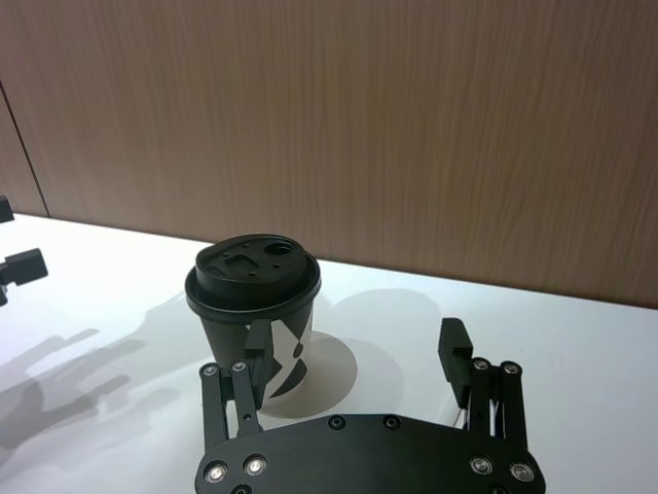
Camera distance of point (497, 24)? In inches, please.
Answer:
11.8
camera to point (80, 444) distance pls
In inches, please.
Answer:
10.0
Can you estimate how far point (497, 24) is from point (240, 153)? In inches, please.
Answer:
10.2
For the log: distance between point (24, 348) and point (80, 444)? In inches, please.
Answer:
5.2
